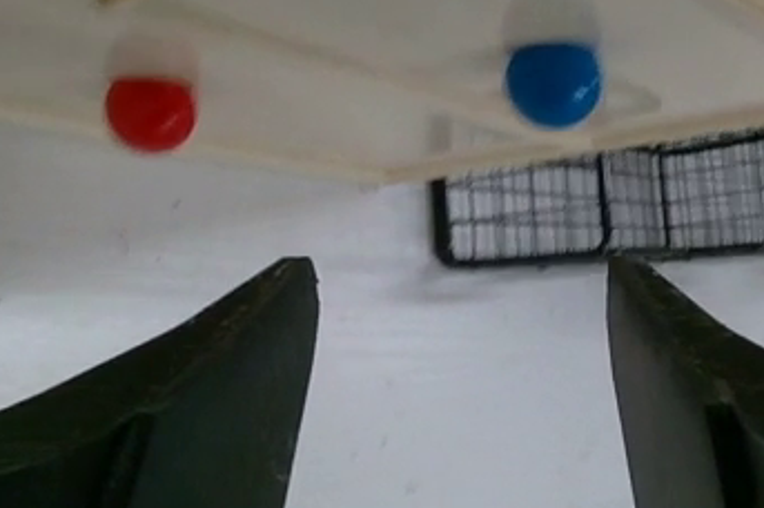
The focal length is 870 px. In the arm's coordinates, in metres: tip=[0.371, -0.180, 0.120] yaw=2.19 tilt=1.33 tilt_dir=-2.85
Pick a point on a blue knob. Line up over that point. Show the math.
Blue knob: at (551, 79)
Going straight down, the gripper lands at: (106, 323)
Offset right in the image ≈ 0.014 m
Offset up in the image ≈ 0.038 m
Image right, in the arm's axes = (cos(yaw), sin(yaw)) = (cos(2.19), sin(2.19)) = (-0.580, 0.814)
Image up, in the arm's axes = (-sin(yaw), cos(yaw)) = (-0.814, -0.580)
Move = offset right × image right + offset up × image up = 0.014 × (-0.580, 0.814) + 0.038 × (-0.814, -0.580) = (-0.039, -0.011) m
New position = tip + move = (0.371, -0.180) + (-0.039, -0.011) = (0.332, -0.191) m
Distance to move = √((-0.039)² + (-0.011)²) = 0.041 m
Lined up before the move (within 0.02 m)? 0.041 ≥ 0.02, so no
